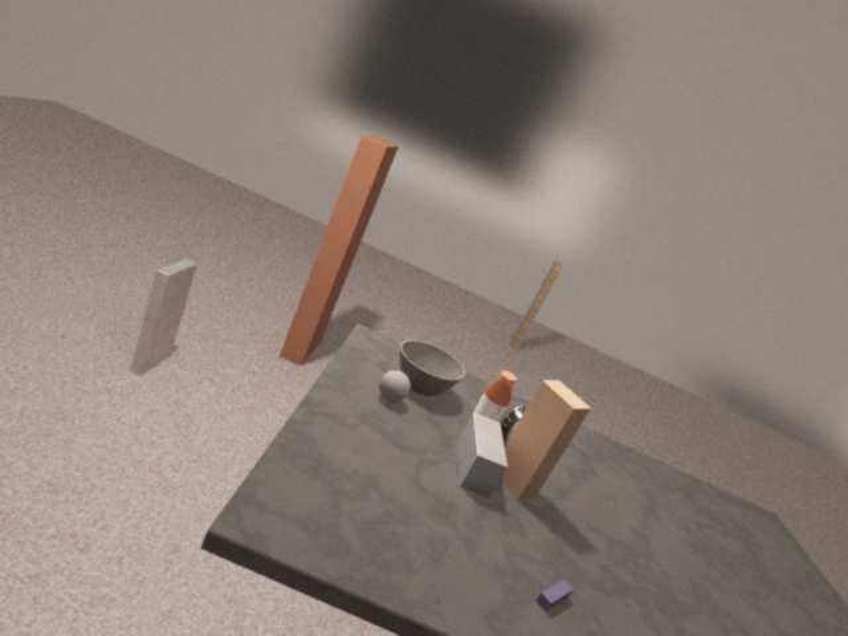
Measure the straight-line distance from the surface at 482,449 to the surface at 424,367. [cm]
32.4 cm
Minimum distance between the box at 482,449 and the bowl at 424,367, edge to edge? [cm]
10.1 cm
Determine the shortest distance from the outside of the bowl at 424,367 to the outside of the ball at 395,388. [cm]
2.7 cm
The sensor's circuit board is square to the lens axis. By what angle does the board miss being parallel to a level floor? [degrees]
71 degrees
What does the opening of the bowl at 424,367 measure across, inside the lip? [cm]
13.5 cm
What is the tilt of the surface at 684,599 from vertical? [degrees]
90 degrees
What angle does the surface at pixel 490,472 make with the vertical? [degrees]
0 degrees
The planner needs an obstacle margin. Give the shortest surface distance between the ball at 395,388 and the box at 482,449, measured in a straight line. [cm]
12.0 cm
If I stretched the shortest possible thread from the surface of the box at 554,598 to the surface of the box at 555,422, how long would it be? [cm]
16.1 cm
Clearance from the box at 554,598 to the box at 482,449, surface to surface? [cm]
16.2 cm
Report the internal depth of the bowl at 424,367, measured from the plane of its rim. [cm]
6.2 cm
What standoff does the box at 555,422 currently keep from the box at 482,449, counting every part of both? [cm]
1.1 cm
